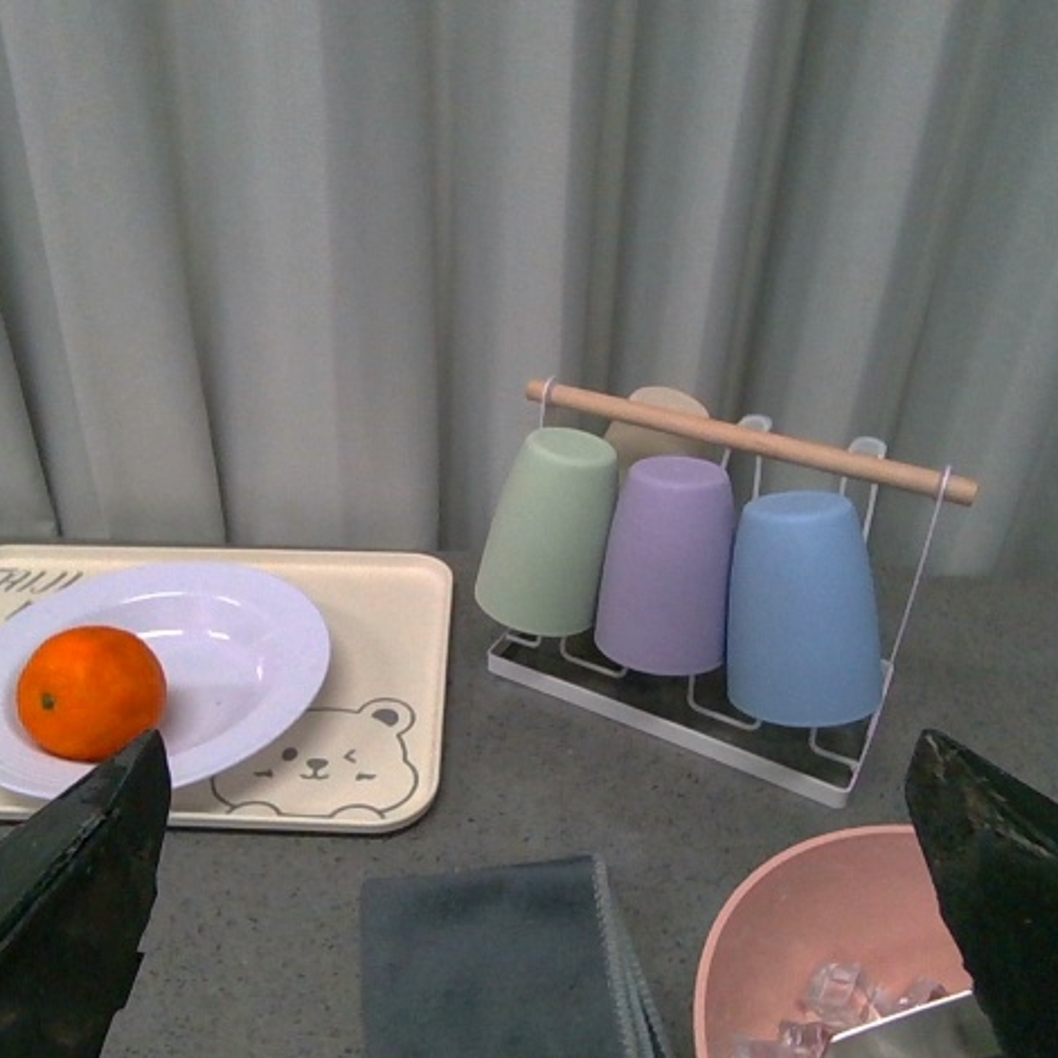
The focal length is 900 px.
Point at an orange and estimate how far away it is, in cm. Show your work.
Location: (93, 685)
Opposite edges: (30, 730), (149, 649)
Span in the image = √((149 − 30)² + (730 − 649)²) = 144 px
Real span ≈ 7.4 cm
Distance = focal length × real span ÷ span in the image = 900 × 7.4 ÷ 144 = 46.2 cm
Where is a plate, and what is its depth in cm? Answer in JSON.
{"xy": [237, 635], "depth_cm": 61.2}
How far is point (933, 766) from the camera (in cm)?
9.6
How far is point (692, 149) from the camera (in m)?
0.597
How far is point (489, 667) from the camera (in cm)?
59.3
